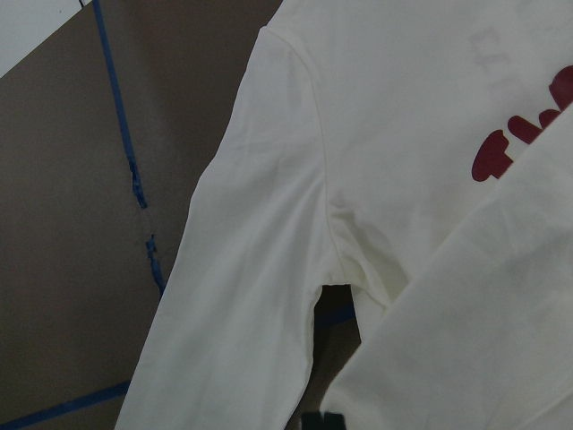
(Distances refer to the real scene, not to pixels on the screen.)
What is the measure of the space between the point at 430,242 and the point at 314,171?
9.6 cm

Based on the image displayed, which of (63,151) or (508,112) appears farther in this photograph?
(63,151)

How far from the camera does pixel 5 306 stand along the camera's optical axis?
17.70 inches

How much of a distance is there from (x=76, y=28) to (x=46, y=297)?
0.295m

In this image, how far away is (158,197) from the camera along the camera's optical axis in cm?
37.3

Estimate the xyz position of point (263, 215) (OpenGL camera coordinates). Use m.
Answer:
(-0.019, -0.001, -0.320)

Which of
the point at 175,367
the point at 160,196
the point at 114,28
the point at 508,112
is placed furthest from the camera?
the point at 114,28

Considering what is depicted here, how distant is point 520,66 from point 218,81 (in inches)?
9.07

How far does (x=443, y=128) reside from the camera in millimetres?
270

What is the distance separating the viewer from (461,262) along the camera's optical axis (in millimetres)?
205

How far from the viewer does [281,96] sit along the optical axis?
1.079ft

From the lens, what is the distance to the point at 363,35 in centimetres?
30.5

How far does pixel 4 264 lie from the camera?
460 millimetres

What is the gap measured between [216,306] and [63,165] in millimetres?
246

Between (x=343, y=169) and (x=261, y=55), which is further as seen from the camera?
(x=261, y=55)

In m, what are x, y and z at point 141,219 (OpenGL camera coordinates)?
(-0.133, -0.006, -0.378)

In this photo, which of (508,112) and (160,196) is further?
(160,196)

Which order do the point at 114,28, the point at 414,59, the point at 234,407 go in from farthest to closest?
the point at 114,28 > the point at 234,407 > the point at 414,59

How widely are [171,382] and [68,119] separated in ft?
0.974

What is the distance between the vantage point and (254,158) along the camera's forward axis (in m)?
0.331

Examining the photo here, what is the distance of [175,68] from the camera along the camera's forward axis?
385mm

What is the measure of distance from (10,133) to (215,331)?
1.210ft

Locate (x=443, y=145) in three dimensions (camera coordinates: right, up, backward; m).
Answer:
(0.101, 0.044, -0.269)
